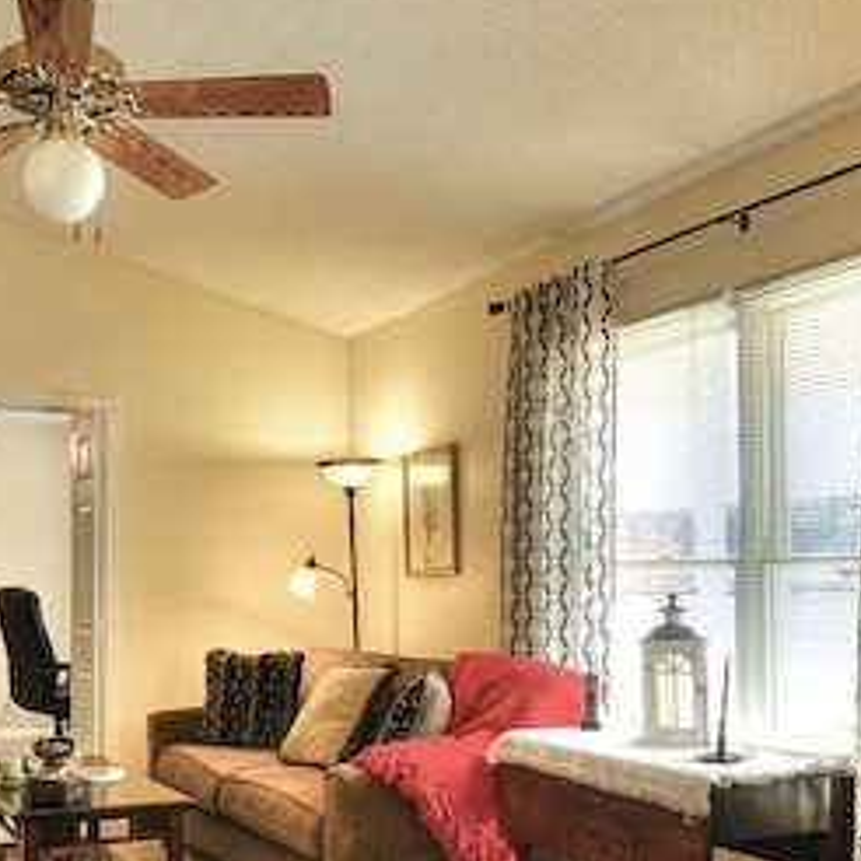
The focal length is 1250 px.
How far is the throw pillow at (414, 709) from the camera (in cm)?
443.8
